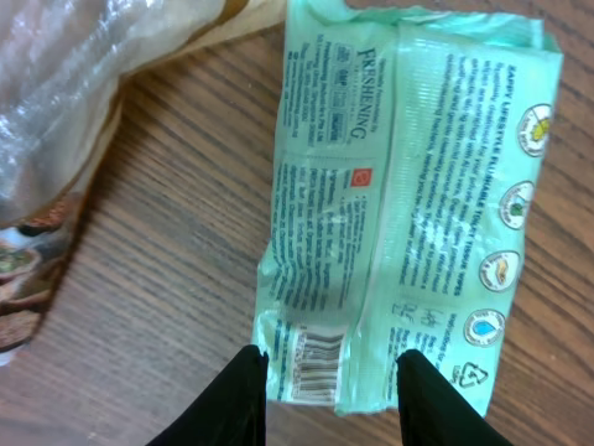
**Question:** If pixel rows were numbered from the bottom of the photo upward, which of the teal packet at (418, 98) or the barcode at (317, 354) would sit on a lower-numbered row?
**Answer:** the barcode

**Question:** In a mirror-image copy of this photo, is the teal packet at (418, 98) to the left or right of the barcode?
**Answer:** left

**Question:** Is the list [the barcode, the teal packet at (418, 98)] already sorted by image x from largest to smallest, with x growing rightward?
**Answer:** no

